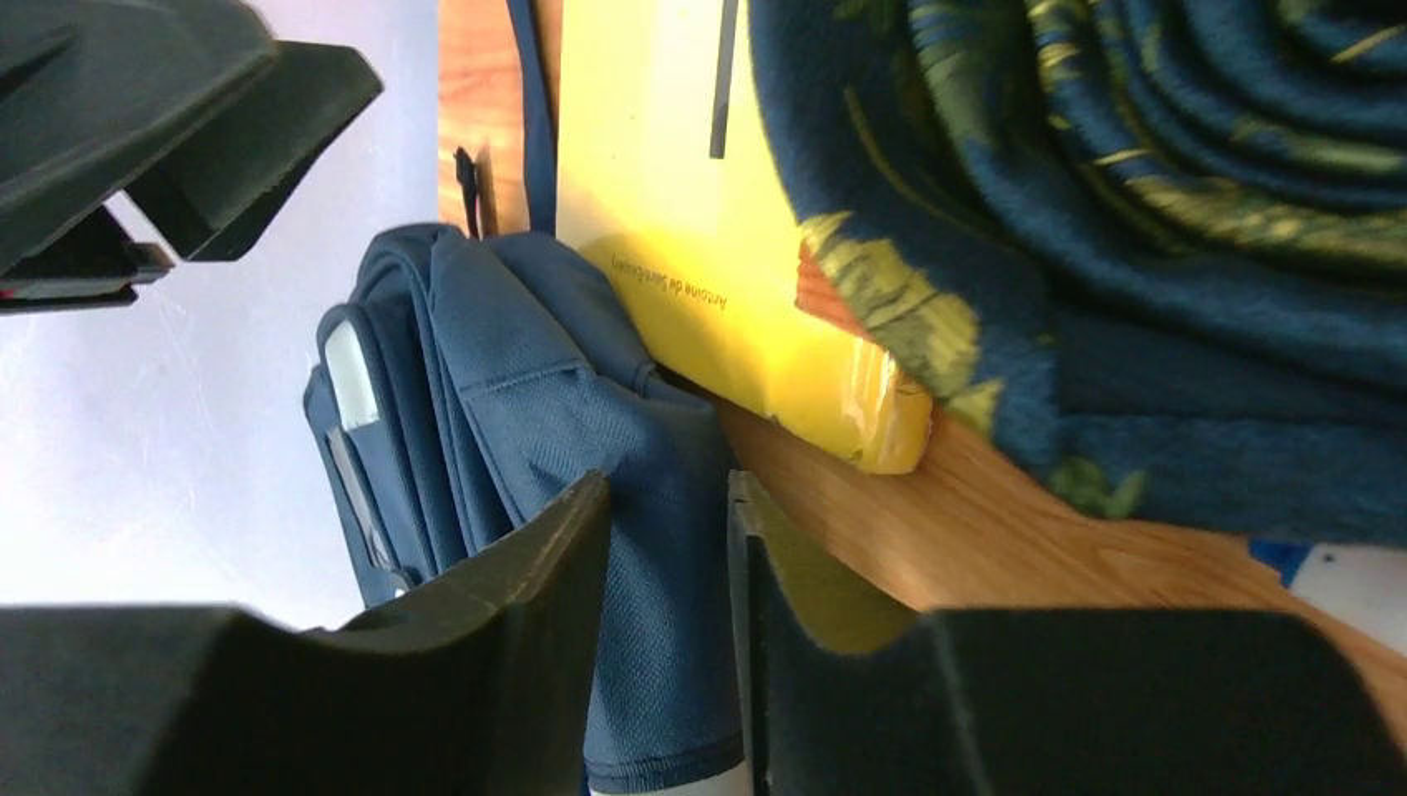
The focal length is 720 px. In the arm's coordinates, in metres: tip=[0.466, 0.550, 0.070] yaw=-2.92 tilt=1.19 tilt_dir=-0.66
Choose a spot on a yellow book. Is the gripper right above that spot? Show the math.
Yellow book: at (676, 216)
Where the gripper would land: (786, 473)
Error right in the picture ≈ -0.020 m
Error up in the picture ≈ 0.061 m
Picture right, in the arm's axes = (cos(yaw), sin(yaw)) = (cos(-2.92), sin(-2.92)) = (-0.976, -0.220)
Picture up, in the arm's axes = (-sin(yaw), cos(yaw)) = (0.220, -0.976)
Move = error right · picture right + error up · picture up = -0.020 · (-0.976, -0.220) + 0.061 · (0.220, -0.976) = (0.033, -0.055) m
Goal = tip + move = (0.466, 0.550) + (0.033, -0.055) = (0.499, 0.495) m
Length of the move = √(0.033² + (-0.055)²) = 0.064 m
Lined up (within 0.02 m)? 0.064 ≥ 0.02, so no
